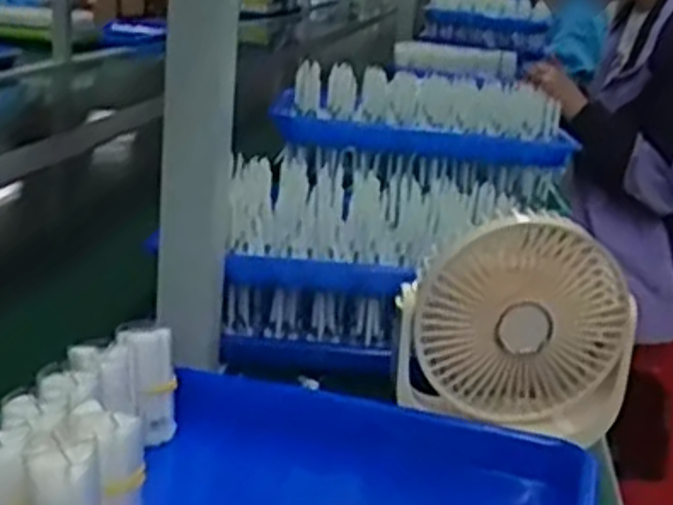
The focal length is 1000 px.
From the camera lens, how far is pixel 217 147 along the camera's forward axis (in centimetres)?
68.9

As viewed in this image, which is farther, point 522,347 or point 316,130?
point 316,130

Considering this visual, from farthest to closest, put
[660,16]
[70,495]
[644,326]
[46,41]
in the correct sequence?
[46,41]
[644,326]
[660,16]
[70,495]

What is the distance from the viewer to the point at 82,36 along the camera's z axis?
7.959ft

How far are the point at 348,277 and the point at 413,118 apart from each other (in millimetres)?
290

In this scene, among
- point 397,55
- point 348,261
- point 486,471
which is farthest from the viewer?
point 397,55

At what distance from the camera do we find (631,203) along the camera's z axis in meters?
1.571

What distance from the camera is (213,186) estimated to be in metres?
0.700

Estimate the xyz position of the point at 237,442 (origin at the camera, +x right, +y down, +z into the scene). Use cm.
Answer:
(-7.3, 14.0, 73.8)

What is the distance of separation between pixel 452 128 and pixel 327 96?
136 mm

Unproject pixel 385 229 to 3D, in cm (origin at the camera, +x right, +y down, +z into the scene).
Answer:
(4.0, -1.9, 80.8)

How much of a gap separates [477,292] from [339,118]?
335 mm

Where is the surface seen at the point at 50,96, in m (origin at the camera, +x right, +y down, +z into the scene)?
(-0.753, -0.410, 2.653)

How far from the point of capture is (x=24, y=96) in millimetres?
2743

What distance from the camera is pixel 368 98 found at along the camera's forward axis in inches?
40.91

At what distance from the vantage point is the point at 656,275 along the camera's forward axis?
160.0 centimetres

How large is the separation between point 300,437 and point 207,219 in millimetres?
169

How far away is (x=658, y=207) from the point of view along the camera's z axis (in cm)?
154.8

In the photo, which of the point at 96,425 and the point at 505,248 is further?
the point at 505,248

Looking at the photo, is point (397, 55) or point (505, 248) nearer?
point (505, 248)

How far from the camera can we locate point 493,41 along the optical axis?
200.6 centimetres

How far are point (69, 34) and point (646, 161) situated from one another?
1.462m

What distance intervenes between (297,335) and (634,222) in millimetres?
893
